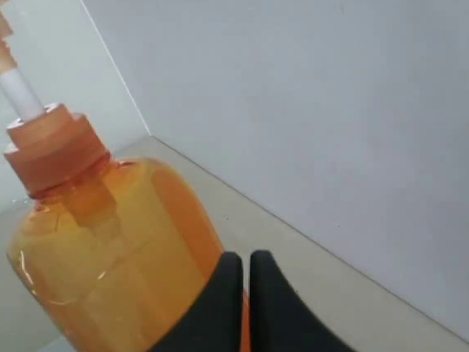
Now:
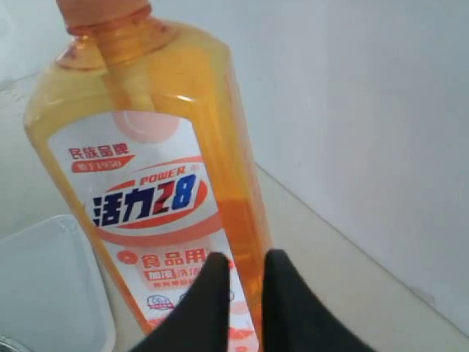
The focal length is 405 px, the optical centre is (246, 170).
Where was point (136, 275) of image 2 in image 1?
out of view
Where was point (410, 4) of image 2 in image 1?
[411, 72]
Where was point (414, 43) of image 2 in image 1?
[423, 105]
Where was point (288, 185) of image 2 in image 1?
[331, 248]
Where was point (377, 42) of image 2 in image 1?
[388, 108]
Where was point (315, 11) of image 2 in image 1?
[326, 87]
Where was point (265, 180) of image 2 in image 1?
[308, 246]
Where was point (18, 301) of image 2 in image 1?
out of view
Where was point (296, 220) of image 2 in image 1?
[344, 285]
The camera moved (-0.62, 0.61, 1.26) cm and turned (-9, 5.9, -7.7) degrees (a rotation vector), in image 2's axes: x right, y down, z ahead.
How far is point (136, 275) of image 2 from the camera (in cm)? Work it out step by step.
Same point in image 1: out of view, so can't triangulate
Depth by eye ≈ 21.0 cm
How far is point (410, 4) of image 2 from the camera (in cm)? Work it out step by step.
Same point in image 1: (411, 72)
Lens distortion: small
Corrected for the turn = (411, 72) rotated by (9, -5.9, 7.7) degrees = (386, 28)
Disparity in x = 386 - 410 = -24 px
Pixels from centre = 386 - 246 = 140 px
Depth = (focal length * move right - pixels from centre * move ahead) / disparity = (405 * (-0.62) - 140 * 1.26) / (-24) = (-251.1 - 176.4) / (-24) = -427.5 / (-24) = 17.8 cm
